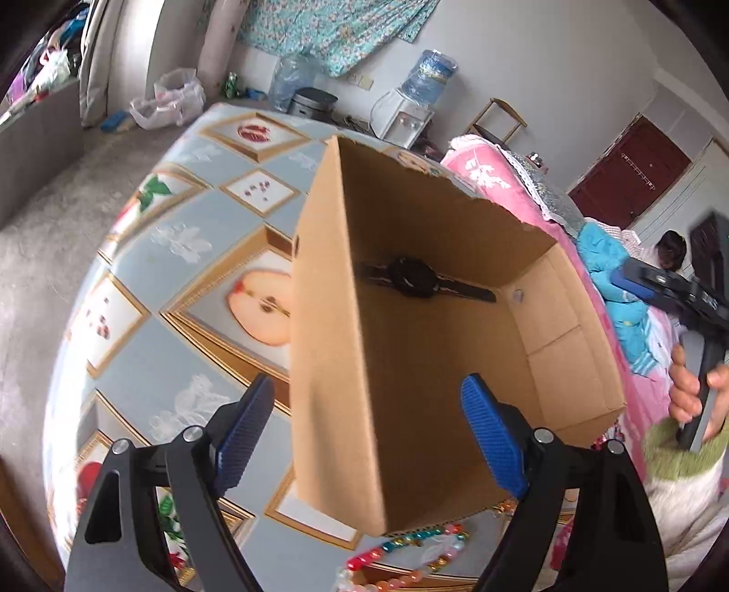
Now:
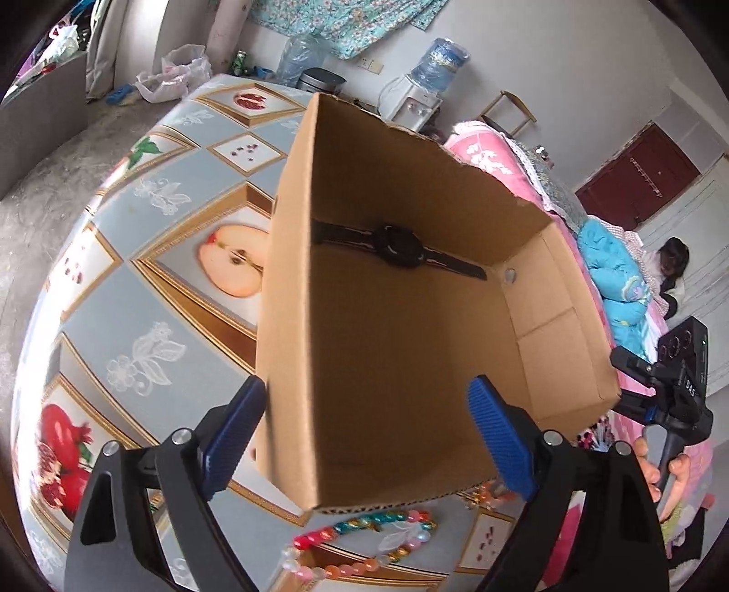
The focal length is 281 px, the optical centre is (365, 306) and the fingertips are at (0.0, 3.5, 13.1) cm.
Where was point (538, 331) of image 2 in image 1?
[547, 349]
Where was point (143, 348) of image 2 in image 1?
[185, 402]
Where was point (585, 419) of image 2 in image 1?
[595, 429]
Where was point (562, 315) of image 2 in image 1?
[569, 332]
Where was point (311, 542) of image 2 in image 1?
[362, 562]
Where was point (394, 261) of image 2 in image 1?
[411, 292]
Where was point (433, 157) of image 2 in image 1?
[444, 192]
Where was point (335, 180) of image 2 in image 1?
[358, 223]
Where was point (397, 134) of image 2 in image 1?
[412, 173]
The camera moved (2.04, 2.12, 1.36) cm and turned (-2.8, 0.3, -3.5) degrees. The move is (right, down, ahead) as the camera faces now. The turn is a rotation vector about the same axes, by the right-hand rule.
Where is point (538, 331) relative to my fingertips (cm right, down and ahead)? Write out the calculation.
In image 1: (547, 349)
Lens distortion: too large to triangulate
Estimated depth ≈ 29.2 cm
Right of the camera ≈ 21.0 cm
Down from the camera ≈ 3.0 cm
Offset = (right, down, depth) - fingertips = (21.0, 3.0, 29.2) - (0.0, 3.5, 13.1) = (21.0, -0.5, 16.1) cm
Between the fingers? no
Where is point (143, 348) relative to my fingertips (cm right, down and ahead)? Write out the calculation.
In image 1: (185, 402)
Lens distortion: too large to triangulate
Estimated depth ≈ 13.5 cm
Right of the camera ≈ -14.0 cm
Down from the camera ≈ 2.6 cm
Offset = (right, down, depth) - fingertips = (-14.0, 2.6, 13.5) - (0.0, 3.5, 13.1) = (-14.0, -0.9, 0.4) cm
Between the fingers? no
